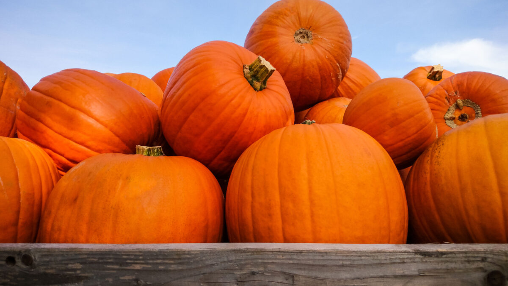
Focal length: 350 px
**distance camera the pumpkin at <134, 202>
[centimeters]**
51.7

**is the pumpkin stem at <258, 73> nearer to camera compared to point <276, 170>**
No.

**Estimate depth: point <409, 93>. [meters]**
0.666

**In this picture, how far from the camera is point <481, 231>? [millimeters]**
491

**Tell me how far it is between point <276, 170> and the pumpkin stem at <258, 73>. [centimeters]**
23.6

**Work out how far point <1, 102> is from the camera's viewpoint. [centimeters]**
73.6

